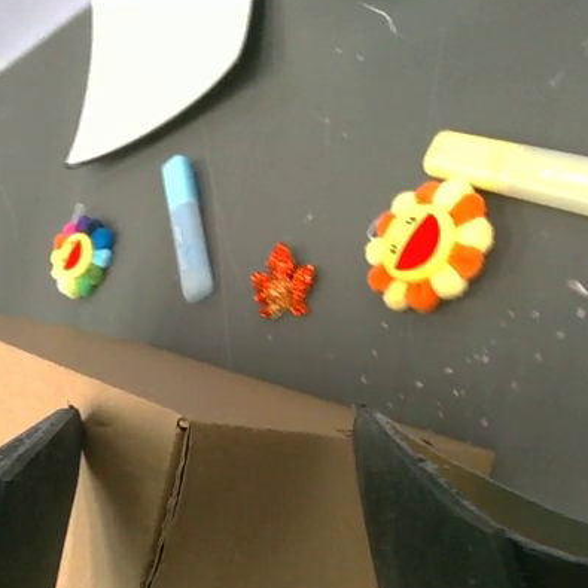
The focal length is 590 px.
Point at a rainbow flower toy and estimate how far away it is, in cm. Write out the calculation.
Location: (81, 255)
Opposite edges: (60, 290), (100, 222)
Size in pixels = √((100 - 60)² + (290 - 222)²) = 79 px
Actual size ≈ 6.8 cm
Depth = focal length · actual size / size in pixels = 590 · 6.8 / 79 = 50.8 cm
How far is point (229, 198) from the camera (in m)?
0.410
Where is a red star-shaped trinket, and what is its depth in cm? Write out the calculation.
Location: (283, 288)
Opposite edges: (262, 315), (301, 265)
Size in pixels = √((301 - 262)² + (315 - 265)²) = 63 px
Actual size ≈ 3.9 cm
Depth = focal length · actual size / size in pixels = 590 · 3.9 / 63 = 36.5 cm
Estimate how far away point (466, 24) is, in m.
0.313
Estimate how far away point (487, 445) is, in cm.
25.5
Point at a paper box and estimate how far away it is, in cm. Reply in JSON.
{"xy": [216, 548], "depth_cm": 13.1}
